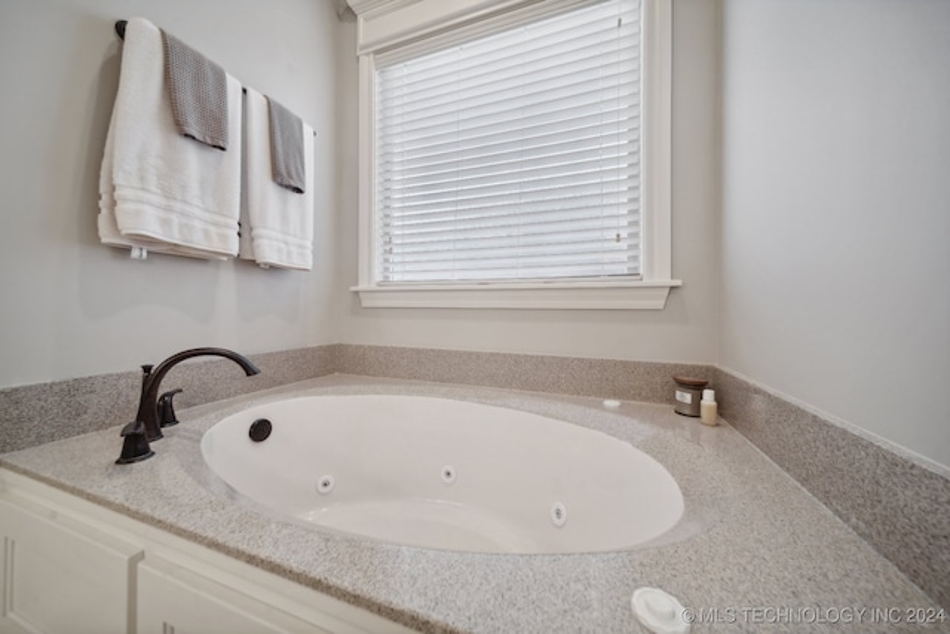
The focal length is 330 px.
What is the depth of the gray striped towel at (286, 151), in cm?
124.5
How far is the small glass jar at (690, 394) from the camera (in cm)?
101.0
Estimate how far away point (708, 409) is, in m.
0.945
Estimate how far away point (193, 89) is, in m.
0.946
